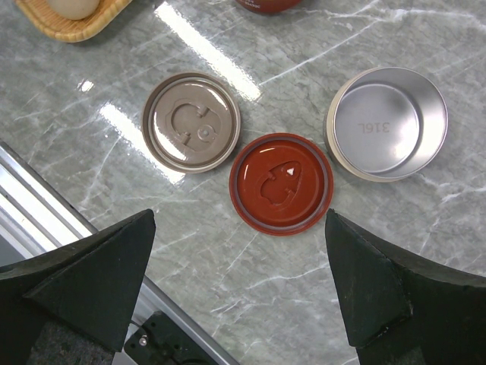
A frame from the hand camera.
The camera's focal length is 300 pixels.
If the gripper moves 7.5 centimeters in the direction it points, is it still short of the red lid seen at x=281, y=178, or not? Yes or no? yes
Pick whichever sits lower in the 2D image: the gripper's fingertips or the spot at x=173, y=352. the spot at x=173, y=352
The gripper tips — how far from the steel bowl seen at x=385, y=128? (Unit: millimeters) 257 millimeters
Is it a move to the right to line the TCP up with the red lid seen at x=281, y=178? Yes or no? yes
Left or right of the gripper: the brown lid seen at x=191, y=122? left
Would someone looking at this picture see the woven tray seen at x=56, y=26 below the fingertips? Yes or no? no
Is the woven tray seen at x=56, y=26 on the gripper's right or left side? left
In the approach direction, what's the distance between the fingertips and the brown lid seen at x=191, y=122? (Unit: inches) 7.8 inches
